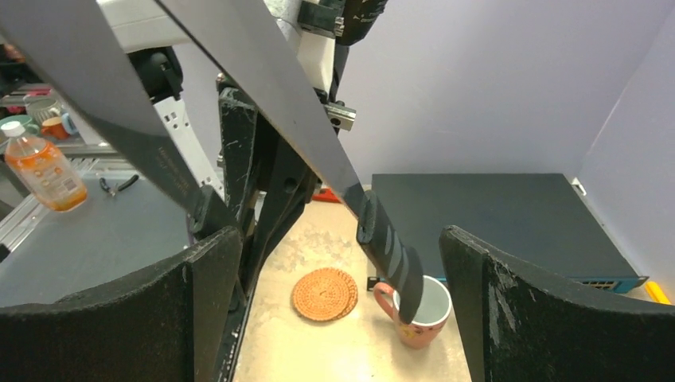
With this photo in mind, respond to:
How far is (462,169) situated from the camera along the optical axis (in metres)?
0.859

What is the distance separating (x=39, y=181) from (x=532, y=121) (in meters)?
1.058

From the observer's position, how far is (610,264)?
0.599 m

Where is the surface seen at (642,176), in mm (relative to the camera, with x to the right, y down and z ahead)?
(582, -40, 666)

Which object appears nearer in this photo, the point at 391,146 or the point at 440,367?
the point at 440,367

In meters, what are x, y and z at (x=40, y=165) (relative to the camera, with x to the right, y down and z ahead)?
(-0.612, -0.062, 0.688)

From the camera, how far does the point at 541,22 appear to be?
0.633 m

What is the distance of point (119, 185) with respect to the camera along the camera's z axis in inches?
32.42

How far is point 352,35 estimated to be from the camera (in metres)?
0.228

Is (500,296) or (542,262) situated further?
(542,262)

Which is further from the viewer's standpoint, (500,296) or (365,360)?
(365,360)

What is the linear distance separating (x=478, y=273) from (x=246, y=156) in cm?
13.8

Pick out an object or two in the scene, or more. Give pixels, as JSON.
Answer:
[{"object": "orange mug", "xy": [422, 315]}]

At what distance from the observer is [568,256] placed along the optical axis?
24.23 inches

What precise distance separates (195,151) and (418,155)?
52.1cm

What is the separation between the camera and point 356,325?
1.880ft

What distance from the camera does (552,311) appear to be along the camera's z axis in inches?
2.93

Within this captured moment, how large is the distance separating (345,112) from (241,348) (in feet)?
1.578
